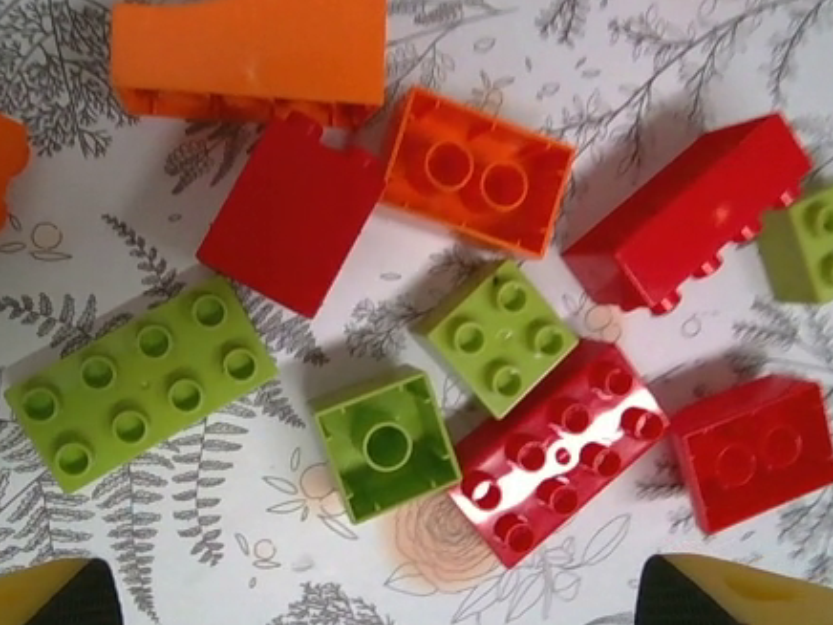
> From the camera's viewpoint, on which side of the red brick seen at (558, 452) is the small green lego seen at (386, 446) located: right or left?
Left
> After a 90-degree clockwise rotation of the image, is the small green lego seen at (386, 446) positioned below or above the red brick seen at (558, 452)?
Above
